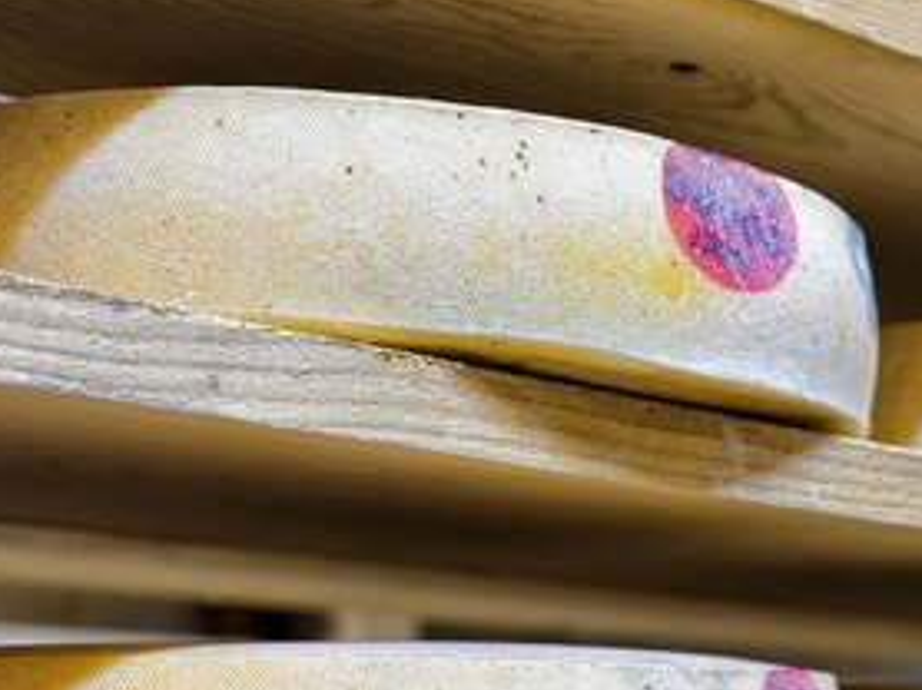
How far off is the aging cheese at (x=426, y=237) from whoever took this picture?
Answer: 1.3 metres
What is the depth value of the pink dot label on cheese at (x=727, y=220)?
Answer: 1.4 metres
